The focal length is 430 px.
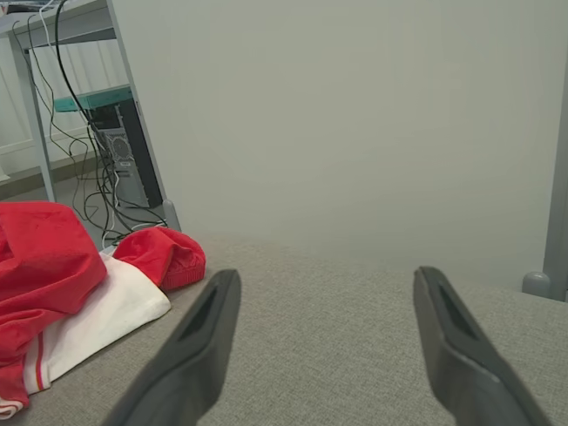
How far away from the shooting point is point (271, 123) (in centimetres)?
87.4

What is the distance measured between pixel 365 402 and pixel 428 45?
52.2cm

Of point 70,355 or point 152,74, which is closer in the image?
point 70,355

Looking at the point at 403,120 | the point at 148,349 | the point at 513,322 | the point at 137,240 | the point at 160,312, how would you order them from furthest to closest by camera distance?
the point at 403,120 → the point at 137,240 → the point at 160,312 → the point at 148,349 → the point at 513,322

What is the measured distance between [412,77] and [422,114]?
5.6 cm

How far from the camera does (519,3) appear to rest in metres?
0.516

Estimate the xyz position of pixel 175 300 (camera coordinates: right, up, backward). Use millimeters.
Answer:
(-109, -88, -436)

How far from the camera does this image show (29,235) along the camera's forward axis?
38.8 centimetres

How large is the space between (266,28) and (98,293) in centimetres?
57.7

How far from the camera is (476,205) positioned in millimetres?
641

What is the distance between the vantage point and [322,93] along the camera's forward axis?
2.509 feet

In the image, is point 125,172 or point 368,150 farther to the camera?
point 125,172

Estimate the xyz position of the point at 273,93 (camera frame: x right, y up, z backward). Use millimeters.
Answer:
(-20, 227, -843)

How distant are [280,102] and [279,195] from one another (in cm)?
19.9

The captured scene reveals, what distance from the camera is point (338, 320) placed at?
1.180ft

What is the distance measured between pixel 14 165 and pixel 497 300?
2.949 meters

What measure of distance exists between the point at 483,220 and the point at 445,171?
9.7 cm

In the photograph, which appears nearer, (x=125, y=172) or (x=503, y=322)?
(x=503, y=322)

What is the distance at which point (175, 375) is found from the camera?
0.246ft

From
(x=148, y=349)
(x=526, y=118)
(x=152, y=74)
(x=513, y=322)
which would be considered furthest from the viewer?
(x=152, y=74)

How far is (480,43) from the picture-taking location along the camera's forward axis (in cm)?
56.1

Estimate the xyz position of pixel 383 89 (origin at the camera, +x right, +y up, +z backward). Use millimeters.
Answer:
(157, 194, -680)

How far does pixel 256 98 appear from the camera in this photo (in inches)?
34.46
